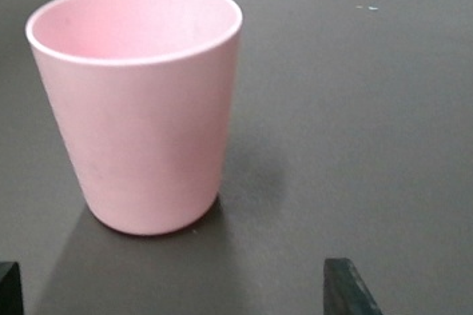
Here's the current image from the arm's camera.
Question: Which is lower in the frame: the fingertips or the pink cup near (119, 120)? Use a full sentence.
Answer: In the frame, the fingertips appear lower than the pink cup near (119, 120).

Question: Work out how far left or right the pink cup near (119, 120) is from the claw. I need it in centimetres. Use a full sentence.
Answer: The sideways correction needed to align the end effector with the pink cup near (119, 120) is 1.8 cm to the left.

